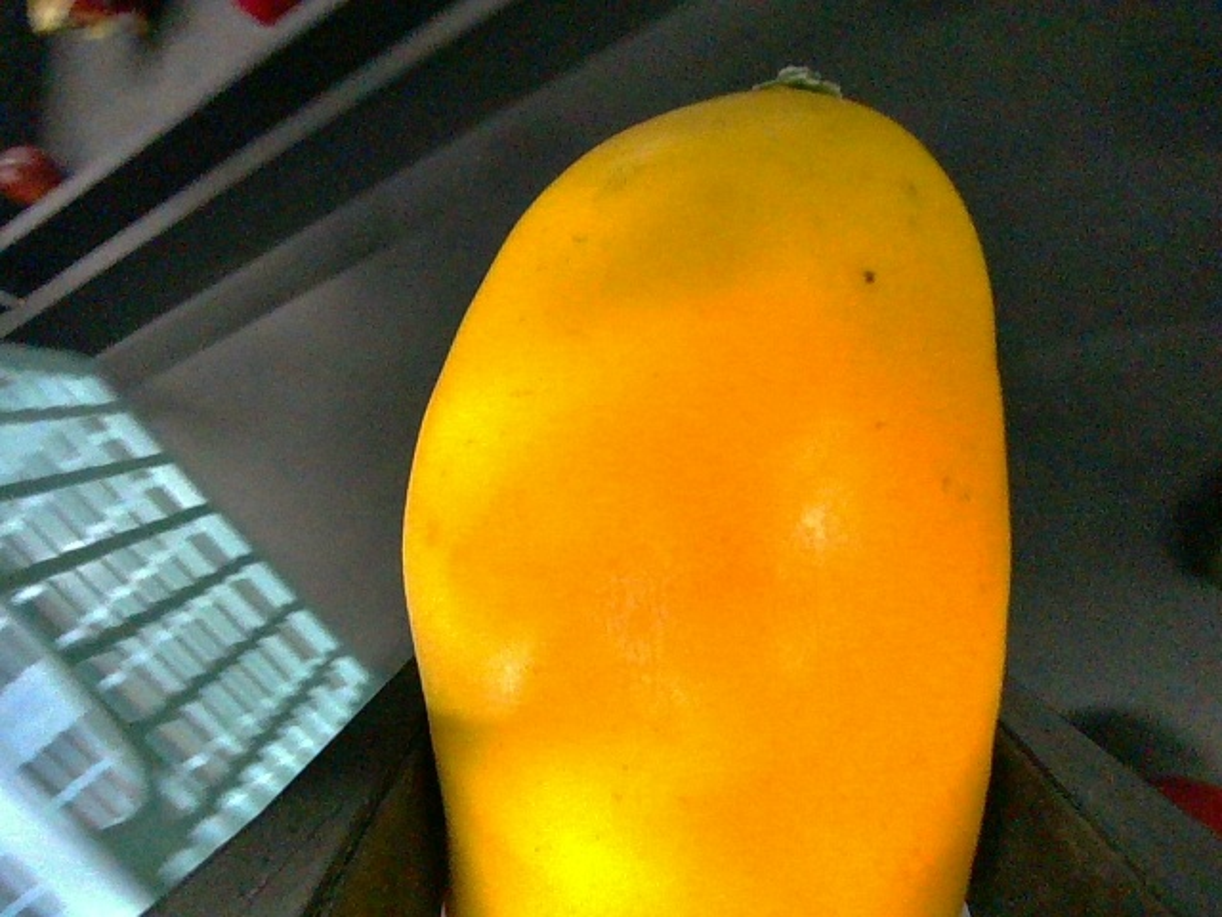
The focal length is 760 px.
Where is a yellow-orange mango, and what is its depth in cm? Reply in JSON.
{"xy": [716, 537], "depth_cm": 6.2}
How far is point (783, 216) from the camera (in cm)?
6.5
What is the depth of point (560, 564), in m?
0.064
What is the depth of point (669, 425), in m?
0.063
